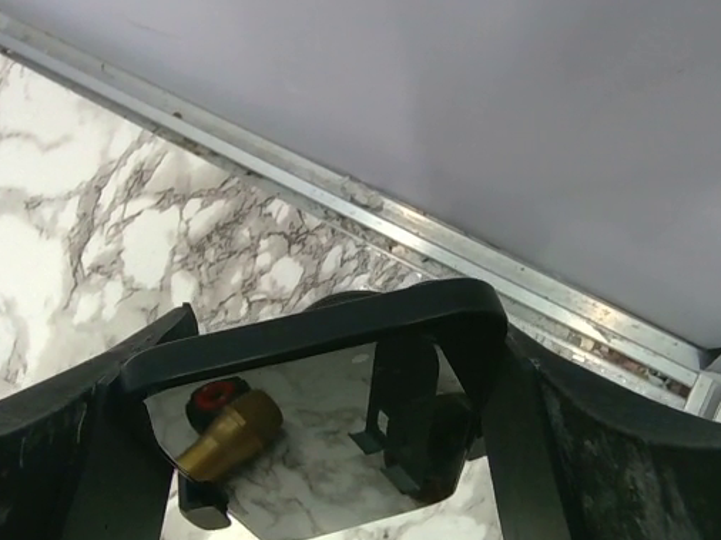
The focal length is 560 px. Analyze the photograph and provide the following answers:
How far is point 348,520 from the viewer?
16.6 cm

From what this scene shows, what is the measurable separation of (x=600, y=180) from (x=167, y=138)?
294 millimetres

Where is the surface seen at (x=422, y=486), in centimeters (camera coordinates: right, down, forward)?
(1.7, 5.9, 15.5)

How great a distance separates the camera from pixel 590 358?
352 mm

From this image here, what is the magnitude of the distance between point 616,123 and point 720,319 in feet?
0.635

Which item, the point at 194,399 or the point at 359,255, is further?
the point at 359,255

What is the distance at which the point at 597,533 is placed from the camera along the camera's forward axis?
72mm

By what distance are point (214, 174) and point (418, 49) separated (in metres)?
0.221

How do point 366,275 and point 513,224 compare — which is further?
point 366,275

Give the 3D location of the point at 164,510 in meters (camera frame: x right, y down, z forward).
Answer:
(-0.043, 0.053, 0.124)

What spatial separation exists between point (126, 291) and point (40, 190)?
10.0cm

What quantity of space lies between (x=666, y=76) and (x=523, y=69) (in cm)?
4.4

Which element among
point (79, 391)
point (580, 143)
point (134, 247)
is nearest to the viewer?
point (79, 391)

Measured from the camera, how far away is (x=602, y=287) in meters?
0.361

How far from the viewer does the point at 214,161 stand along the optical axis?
39.1cm

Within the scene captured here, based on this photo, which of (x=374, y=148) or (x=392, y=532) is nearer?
(x=374, y=148)

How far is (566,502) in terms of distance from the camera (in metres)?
0.083

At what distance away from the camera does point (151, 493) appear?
11.6 cm

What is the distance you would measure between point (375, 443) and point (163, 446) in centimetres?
4.7

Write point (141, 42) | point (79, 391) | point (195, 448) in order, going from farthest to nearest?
point (141, 42)
point (195, 448)
point (79, 391)

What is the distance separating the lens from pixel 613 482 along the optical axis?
0.221 ft

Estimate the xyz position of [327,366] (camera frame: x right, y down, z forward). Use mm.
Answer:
(-6, 18, 107)

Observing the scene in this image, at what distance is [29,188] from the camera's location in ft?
1.292
